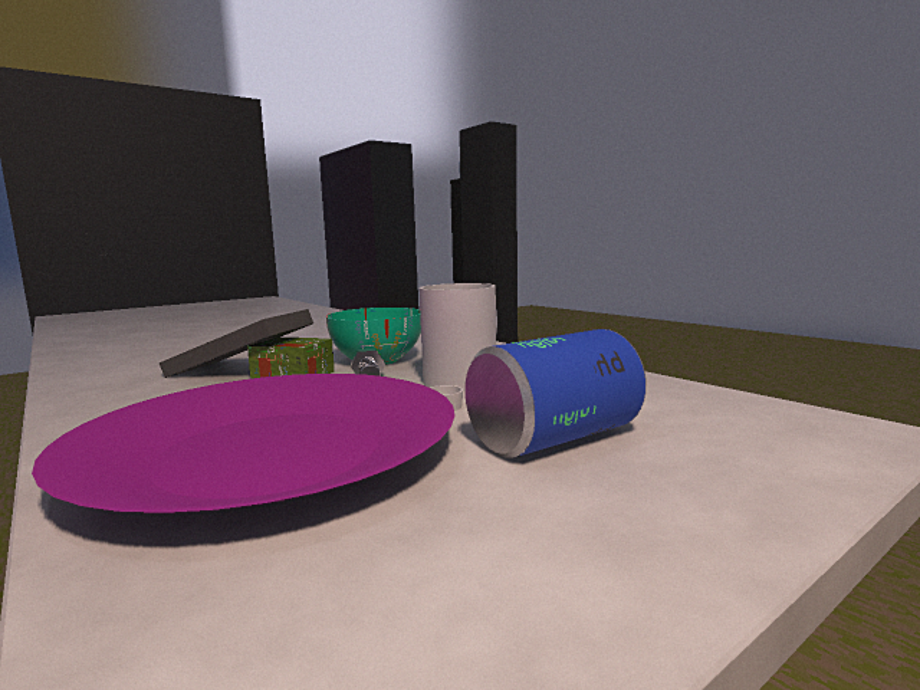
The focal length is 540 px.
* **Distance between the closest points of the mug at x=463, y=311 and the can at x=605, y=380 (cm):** 10.2 cm
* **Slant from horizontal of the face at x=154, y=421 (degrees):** 25°
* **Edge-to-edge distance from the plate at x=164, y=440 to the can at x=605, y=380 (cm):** 0.9 cm
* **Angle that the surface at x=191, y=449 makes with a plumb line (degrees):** 90°
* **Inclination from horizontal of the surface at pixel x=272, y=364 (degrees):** 90°
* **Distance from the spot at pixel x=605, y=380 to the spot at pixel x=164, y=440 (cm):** 31.4 cm
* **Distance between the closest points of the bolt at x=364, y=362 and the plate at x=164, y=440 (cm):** 3.1 cm
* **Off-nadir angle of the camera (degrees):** 79°
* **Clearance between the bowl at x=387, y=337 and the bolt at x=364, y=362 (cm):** 2.0 cm
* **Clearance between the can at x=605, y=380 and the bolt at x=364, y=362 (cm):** 16.4 cm
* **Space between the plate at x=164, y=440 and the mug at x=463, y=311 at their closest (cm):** 5.7 cm
